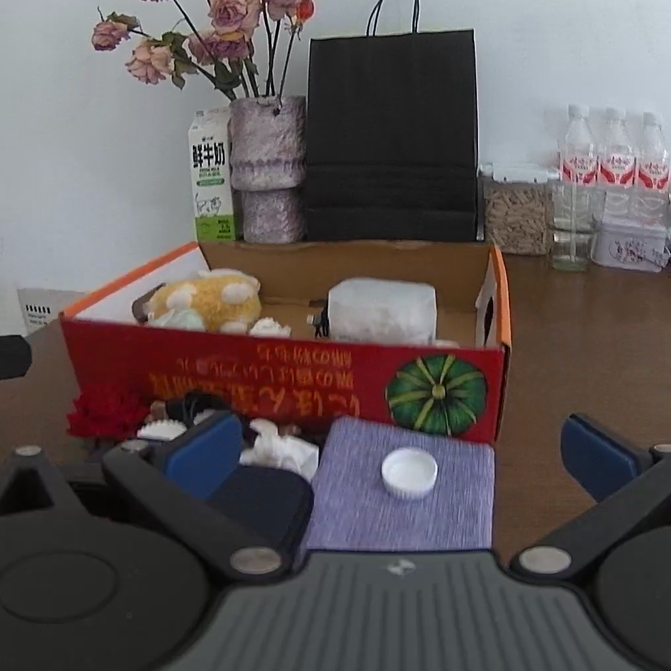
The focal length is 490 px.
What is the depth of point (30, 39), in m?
0.82
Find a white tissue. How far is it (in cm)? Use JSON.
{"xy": [286, 453], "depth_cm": 24.8}
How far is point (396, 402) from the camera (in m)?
0.28
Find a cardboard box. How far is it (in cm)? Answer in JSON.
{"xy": [301, 378], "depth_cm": 28.6}
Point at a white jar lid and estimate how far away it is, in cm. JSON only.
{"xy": [410, 471], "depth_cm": 25.4}
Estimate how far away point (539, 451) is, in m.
0.29
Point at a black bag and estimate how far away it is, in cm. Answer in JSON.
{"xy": [393, 125], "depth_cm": 66.9}
